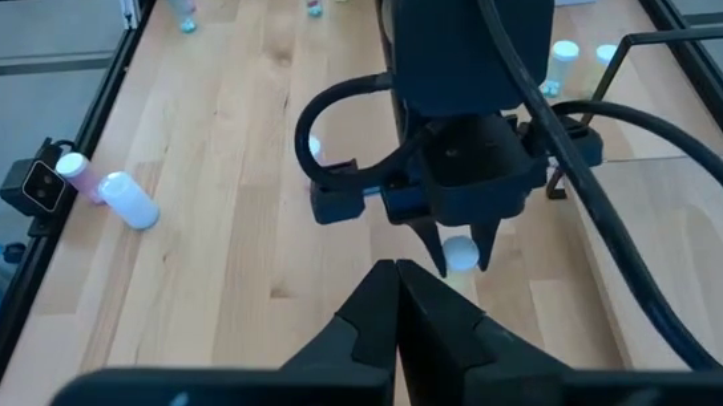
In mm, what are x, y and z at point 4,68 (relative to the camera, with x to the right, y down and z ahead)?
(-1664, -629, 1971)

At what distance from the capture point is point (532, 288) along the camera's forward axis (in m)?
0.390

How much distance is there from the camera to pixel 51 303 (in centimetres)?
40.7

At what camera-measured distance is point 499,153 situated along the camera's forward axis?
0.215 meters

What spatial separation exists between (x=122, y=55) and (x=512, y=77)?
620 millimetres

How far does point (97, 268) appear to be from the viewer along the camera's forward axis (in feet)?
1.394

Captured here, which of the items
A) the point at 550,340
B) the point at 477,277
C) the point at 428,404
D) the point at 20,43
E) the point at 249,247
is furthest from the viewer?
the point at 20,43

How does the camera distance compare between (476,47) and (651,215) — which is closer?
(476,47)

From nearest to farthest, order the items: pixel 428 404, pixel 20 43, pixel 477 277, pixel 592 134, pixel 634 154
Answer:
pixel 428 404
pixel 592 134
pixel 477 277
pixel 634 154
pixel 20 43

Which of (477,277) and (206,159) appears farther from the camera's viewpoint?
(206,159)

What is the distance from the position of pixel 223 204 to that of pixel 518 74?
36.6 cm

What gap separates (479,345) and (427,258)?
0.350 m

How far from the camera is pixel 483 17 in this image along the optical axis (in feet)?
0.521

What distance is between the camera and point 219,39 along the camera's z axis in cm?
61.9

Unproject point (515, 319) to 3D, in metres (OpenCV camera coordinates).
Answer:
(0.132, 0.100, 0.375)

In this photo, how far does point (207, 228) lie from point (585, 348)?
14.38 inches

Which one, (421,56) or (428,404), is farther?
(421,56)

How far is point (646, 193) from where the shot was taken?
0.386 m

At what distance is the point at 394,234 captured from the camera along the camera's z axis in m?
0.429

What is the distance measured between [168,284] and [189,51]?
35.8 cm

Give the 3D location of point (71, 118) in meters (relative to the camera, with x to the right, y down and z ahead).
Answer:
(-1.197, -0.348, 1.749)

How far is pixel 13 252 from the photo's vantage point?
1349 millimetres

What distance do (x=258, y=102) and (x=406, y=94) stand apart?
1.322 feet
